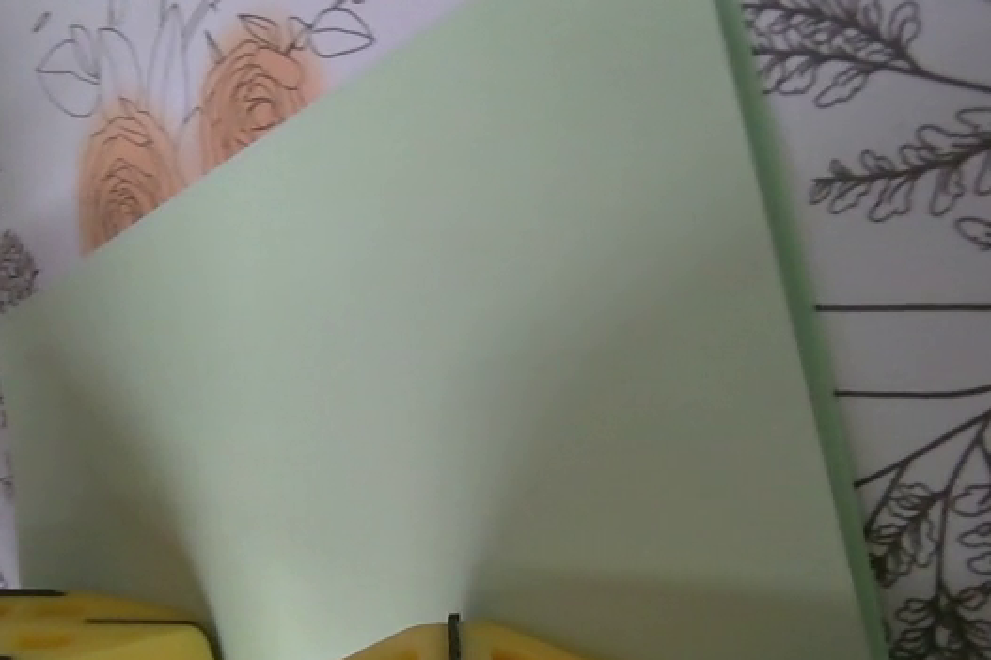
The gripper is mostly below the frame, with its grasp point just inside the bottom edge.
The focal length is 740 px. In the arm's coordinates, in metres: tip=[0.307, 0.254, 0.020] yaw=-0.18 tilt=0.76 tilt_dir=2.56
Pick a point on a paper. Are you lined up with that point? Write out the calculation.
Paper: pixel (459, 361)
Where the gripper would land if it went straight down: (487, 638)
Gap right in the image: about -0.004 m
Gap up in the image: about 0.037 m
Image right, in the arm's axes = (cos(yaw), sin(yaw)) = (cos(-0.18), sin(-0.18)) = (0.984, -0.179)
Image up, in the arm's axes = (-sin(yaw), cos(yaw)) = (0.179, 0.984)
Move = gap right * image right + gap up * image up = -0.004 * (0.984, -0.179) + 0.037 * (0.179, 0.984) = (0.003, 0.037) m
New position = tip + move = (0.307, 0.254) + (0.003, 0.037) = (0.310, 0.291) m
Distance to move = sqrt(0.003^2 + 0.037^2) = 0.037 m
Lined up (within 0.02 m)? 0.037 >= 0.02, so no
